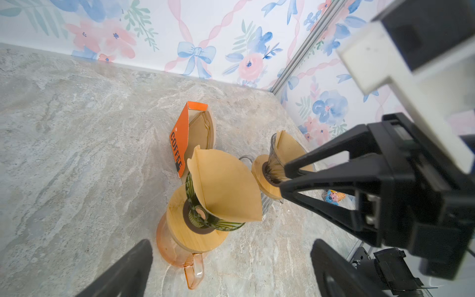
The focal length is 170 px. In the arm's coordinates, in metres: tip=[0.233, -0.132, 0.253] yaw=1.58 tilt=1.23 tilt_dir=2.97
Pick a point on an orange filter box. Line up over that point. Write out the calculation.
Orange filter box: pixel (193, 131)
Where the gripper would land: (159, 288)
Gap right in the image ≈ -0.008 m (measured parallel to the ground, though from here the point appears right of the landing spot)
Gap up in the image ≈ 0.268 m
Image right, in the arm's axes = (cos(yaw), sin(yaw)) = (cos(1.58), sin(1.58)) = (-0.009, 1.000)
Image up, in the arm's axes = (-sin(yaw), cos(yaw)) = (-1.000, -0.009)
Move = gap right × image right + gap up × image up = -0.008 × (-0.009, 1.000) + 0.268 × (-1.000, -0.009) = (-0.268, -0.010) m
Target = tip + move = (0.233, -0.132) + (-0.268, -0.010) = (-0.035, -0.142) m
Length of the move = √((-0.268)² + (-0.010)²) = 0.268 m
Lined up already (within 0.02 m)? 0.268 ≥ 0.02, so no
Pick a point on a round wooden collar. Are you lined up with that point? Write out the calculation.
Round wooden collar: pixel (195, 242)
Where the gripper would land: (159, 288)
Gap right in the image ≈ 0.019 m
Gap up in the image ≈ 0.039 m
Image right, in the arm's axes = (cos(yaw), sin(yaw)) = (cos(1.58), sin(1.58)) = (-0.009, 1.000)
Image up, in the arm's axes = (-sin(yaw), cos(yaw)) = (-1.000, -0.009)
Move = gap right × image right + gap up × image up = 0.019 × (-0.009, 1.000) + 0.039 × (-1.000, -0.009) = (-0.039, 0.019) m
Target = tip + move = (0.233, -0.132) + (-0.039, 0.019) = (0.194, -0.113) m
Length of the move = √((-0.039)² + 0.019²) = 0.043 m
Lined up (within 0.02 m)? 0.043 ≥ 0.02, so no
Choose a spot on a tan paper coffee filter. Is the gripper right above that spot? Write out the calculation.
Tan paper coffee filter: pixel (225, 184)
Where the gripper would land: (159, 288)
Gap right in the image ≈ 0.027 m
Gap up in the image ≈ 0.086 m
Image right, in the arm's axes = (cos(yaw), sin(yaw)) = (cos(1.58), sin(1.58)) = (-0.009, 1.000)
Image up, in the arm's axes = (-sin(yaw), cos(yaw)) = (-1.000, -0.009)
Move = gap right × image right + gap up × image up = 0.027 × (-0.009, 1.000) + 0.086 × (-1.000, -0.009) = (-0.086, 0.026) m
Target = tip + move = (0.233, -0.132) + (-0.086, 0.026) = (0.147, -0.106) m
Length of the move = √((-0.086)² + 0.026²) = 0.090 m
Lined up (within 0.02 m)? 0.090 ≥ 0.02, so no
